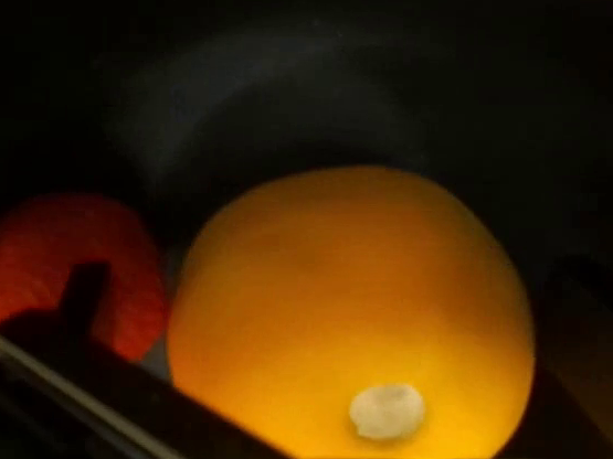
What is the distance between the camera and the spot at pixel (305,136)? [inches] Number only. 7.4
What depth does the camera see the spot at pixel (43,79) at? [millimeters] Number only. 158
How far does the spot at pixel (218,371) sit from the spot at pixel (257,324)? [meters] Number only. 0.011
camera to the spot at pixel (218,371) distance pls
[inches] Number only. 5.8
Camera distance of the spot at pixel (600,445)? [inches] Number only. 7.3
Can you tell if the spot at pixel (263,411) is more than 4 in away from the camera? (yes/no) yes
